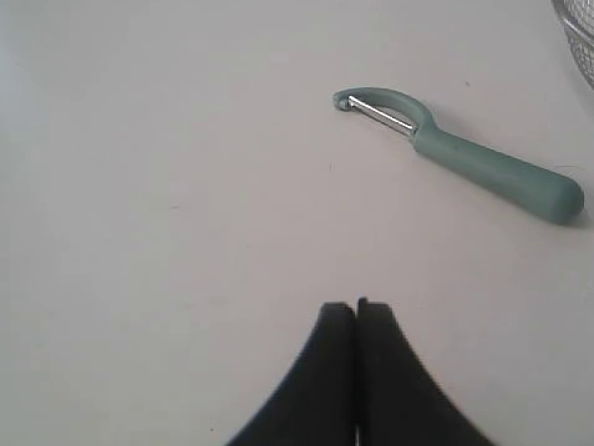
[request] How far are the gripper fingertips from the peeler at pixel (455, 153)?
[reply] 22.7 cm.
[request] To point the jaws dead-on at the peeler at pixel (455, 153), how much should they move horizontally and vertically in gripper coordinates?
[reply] Right by 5.7 cm, down by 3.0 cm.
